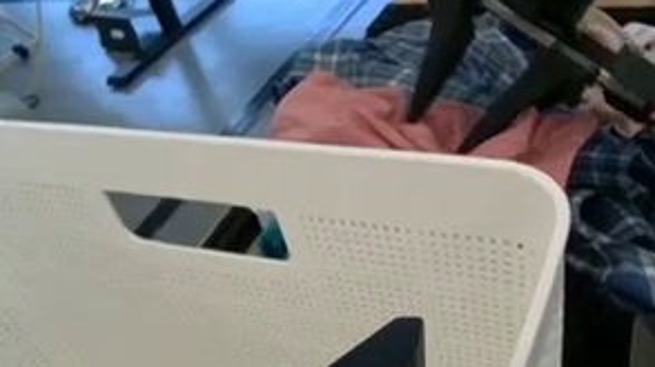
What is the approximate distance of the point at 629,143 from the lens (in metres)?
0.39

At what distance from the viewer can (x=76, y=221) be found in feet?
1.08

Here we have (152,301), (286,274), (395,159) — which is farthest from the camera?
(152,301)

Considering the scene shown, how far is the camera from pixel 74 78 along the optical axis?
2.97m

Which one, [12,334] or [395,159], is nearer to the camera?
[395,159]

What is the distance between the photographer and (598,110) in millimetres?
406

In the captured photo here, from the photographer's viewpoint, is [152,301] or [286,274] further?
[152,301]

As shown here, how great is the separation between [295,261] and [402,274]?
1.71 inches

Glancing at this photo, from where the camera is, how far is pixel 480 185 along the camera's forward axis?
8.19 inches

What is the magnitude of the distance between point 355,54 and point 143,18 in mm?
2754

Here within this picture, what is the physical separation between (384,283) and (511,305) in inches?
1.85

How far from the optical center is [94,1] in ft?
10.51

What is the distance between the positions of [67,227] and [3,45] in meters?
3.22

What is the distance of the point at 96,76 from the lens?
2939 millimetres

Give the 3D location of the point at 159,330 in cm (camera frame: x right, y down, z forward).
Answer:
(-7.8, 7.0, 35.7)

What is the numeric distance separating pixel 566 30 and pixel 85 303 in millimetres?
284

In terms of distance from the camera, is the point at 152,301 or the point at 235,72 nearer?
the point at 152,301

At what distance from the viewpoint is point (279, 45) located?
2.76 metres

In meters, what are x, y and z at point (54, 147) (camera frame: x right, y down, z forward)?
(-0.103, -0.013, 0.302)

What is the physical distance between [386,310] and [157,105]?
2.45m

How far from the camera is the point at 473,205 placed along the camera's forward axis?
213 millimetres

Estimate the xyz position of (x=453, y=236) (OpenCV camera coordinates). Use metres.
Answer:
(0.040, 0.017, 0.224)

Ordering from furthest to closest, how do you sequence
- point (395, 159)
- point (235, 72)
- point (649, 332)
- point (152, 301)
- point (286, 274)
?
point (235, 72) → point (152, 301) → point (286, 274) → point (395, 159) → point (649, 332)
